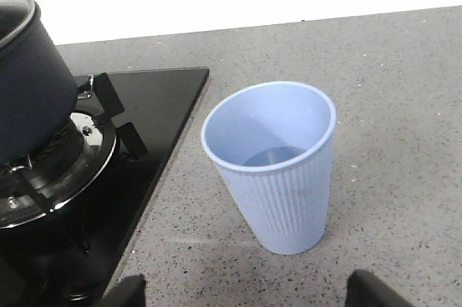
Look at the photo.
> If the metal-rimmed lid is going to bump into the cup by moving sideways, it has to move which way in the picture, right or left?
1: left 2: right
2
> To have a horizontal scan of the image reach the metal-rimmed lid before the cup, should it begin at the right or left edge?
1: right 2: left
2
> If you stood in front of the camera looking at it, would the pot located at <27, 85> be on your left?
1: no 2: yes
1
